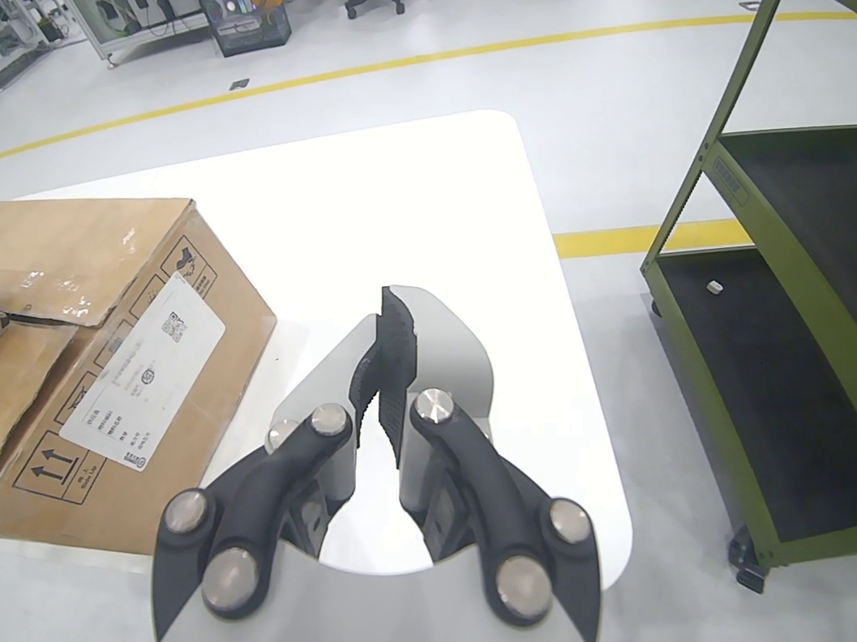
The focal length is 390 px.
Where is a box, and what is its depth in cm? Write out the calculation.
Position in the image: (124, 357)
Endpoints: (20, 537), (133, 199)
Apparent size = sqrt((133 - 20)^2 + (537 - 199)^2) = 356 px
Actual size ≈ 23.8 cm
Depth = focal length * actual size / apparent size = 390 * 23.8 / 356 = 26.1 cm
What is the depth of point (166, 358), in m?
0.277
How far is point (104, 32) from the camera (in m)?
2.943
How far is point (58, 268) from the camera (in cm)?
27.0
